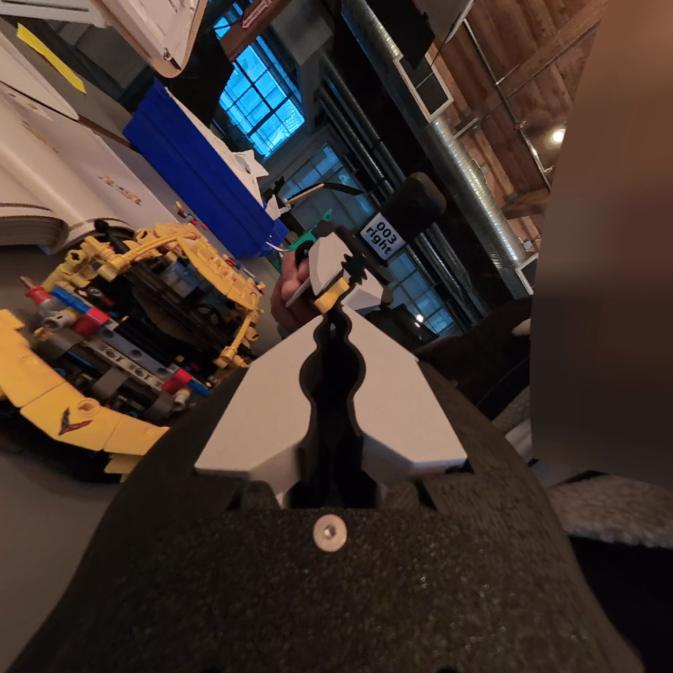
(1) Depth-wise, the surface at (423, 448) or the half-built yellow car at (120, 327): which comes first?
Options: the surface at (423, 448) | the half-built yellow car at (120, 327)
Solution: the surface at (423, 448)
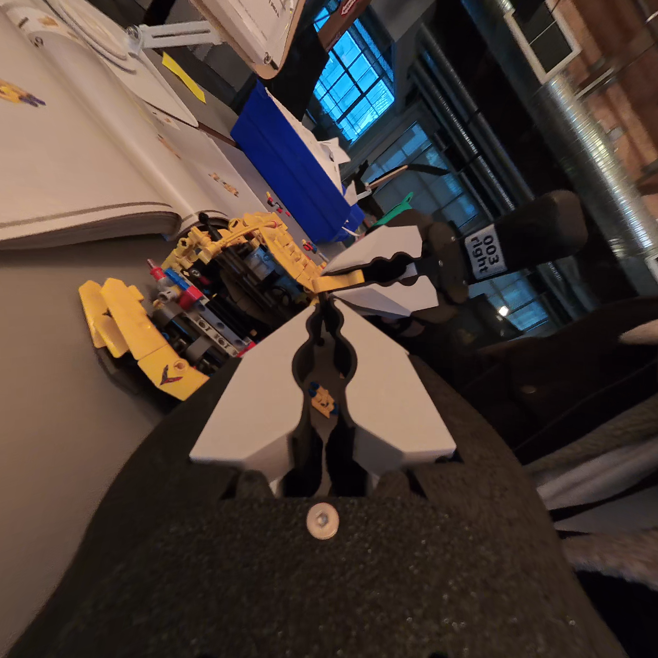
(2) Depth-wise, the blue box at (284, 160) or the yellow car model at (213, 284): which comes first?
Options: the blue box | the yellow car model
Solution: the yellow car model
